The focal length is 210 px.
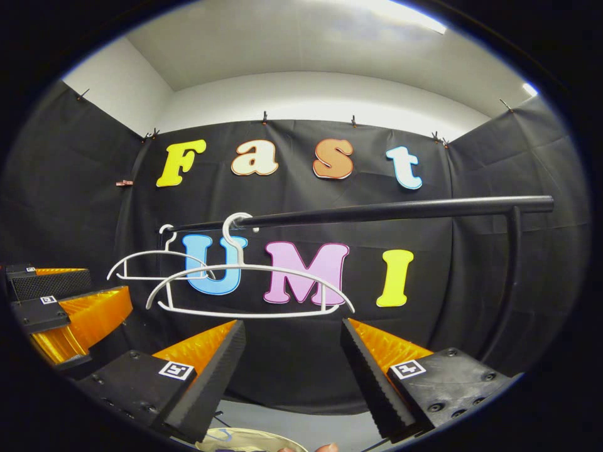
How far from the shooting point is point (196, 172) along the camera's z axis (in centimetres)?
85.4

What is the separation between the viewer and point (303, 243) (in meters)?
0.768

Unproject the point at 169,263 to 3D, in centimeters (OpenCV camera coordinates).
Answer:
(-58.5, 19.0, 74.1)

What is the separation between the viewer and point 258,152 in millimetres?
892

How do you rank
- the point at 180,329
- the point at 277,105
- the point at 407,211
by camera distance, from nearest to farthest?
the point at 407,211 < the point at 180,329 < the point at 277,105

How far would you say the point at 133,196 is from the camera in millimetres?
815

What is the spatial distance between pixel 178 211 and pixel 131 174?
0.509m

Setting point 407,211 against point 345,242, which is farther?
point 345,242

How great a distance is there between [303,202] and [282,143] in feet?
1.217

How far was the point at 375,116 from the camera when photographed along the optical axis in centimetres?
112.5

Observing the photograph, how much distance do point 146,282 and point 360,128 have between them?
1.413 meters

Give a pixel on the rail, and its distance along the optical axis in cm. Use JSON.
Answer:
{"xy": [391, 210], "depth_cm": 18.4}

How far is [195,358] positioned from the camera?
0.075m

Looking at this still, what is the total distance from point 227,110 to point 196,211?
1001 millimetres

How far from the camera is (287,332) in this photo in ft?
2.296

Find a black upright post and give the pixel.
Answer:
[511,282]

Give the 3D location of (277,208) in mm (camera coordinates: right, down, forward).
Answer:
(-101, -86, 834)

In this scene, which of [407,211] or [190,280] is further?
[190,280]

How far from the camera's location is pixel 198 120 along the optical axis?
115.4 cm
